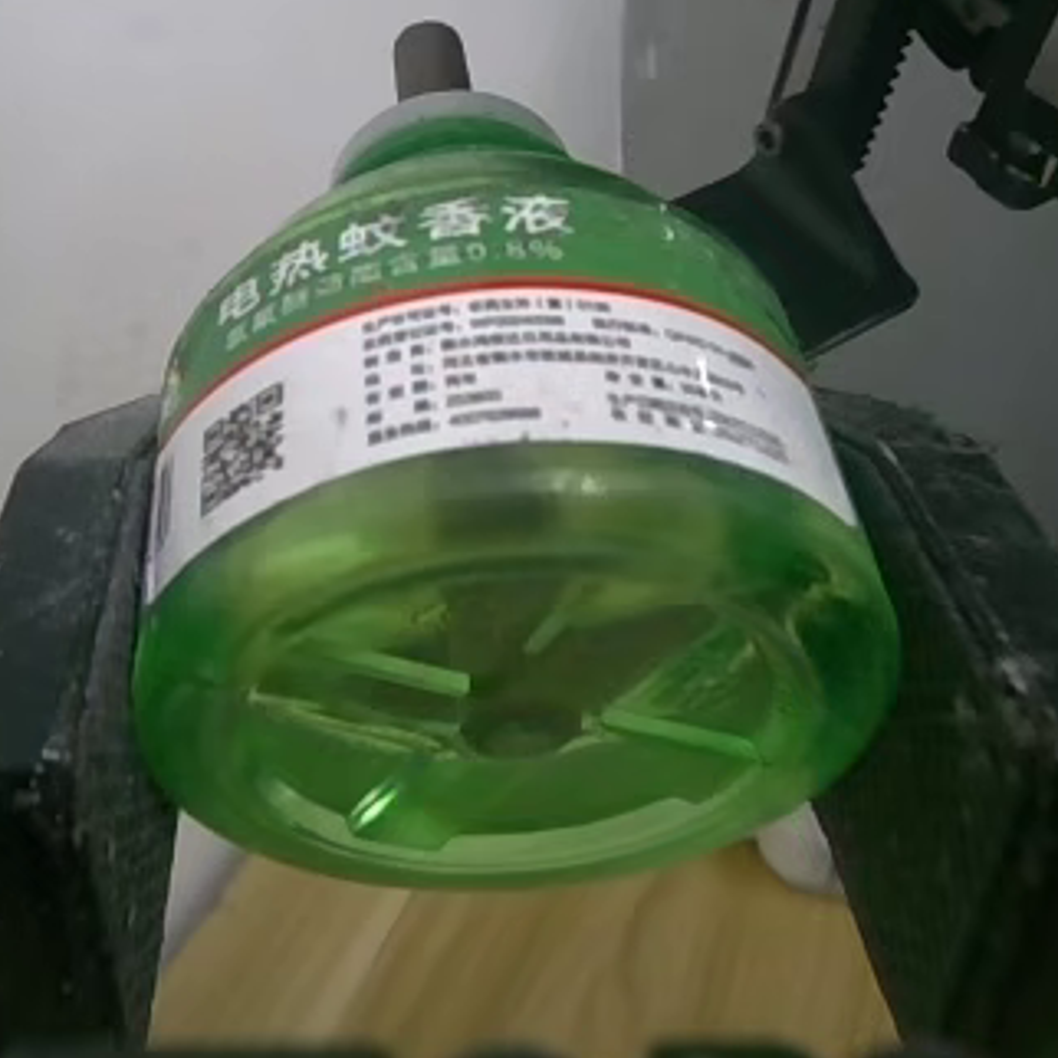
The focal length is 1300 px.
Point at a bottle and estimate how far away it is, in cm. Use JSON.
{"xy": [504, 543], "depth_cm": 6.0}
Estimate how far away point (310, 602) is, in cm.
6.3
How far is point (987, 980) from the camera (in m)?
0.07
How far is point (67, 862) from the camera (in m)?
0.06
